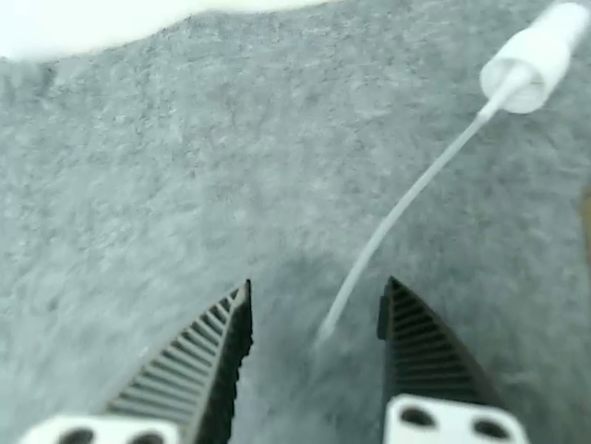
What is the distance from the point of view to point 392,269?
0.459ft

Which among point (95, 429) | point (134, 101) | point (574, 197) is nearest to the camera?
point (95, 429)

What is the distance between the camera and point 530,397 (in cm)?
12.2

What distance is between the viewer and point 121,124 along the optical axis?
0.18 m

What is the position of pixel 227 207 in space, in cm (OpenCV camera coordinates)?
(-2.5, -0.6, 15.8)

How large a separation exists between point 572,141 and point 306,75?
0.10m

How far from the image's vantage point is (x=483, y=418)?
0.07 metres

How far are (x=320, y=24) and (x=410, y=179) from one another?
0.264 ft

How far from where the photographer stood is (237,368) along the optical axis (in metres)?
0.11

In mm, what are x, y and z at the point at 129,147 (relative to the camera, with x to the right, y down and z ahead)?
(-69, -32, 175)

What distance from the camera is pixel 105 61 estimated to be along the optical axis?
0.19 meters

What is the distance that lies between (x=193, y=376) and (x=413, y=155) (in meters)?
0.11

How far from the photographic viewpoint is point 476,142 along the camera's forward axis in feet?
0.48

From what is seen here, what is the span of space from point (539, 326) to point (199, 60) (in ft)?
0.54

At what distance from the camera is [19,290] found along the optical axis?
0.541ft

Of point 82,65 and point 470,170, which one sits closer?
point 470,170

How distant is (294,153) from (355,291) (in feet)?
0.19

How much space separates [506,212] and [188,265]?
0.11m

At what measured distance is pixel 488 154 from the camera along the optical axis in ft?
0.48

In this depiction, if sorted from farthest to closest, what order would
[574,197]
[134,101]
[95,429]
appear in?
[134,101] → [574,197] → [95,429]

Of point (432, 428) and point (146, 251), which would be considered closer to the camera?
point (432, 428)

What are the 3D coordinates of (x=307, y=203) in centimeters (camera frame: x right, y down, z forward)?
(0.5, -0.8, 15.3)
